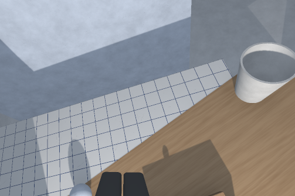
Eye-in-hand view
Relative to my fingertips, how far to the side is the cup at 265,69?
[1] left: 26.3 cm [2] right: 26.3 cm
[2] right: 26.3 cm
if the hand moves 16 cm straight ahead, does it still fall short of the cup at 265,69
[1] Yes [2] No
[1] Yes
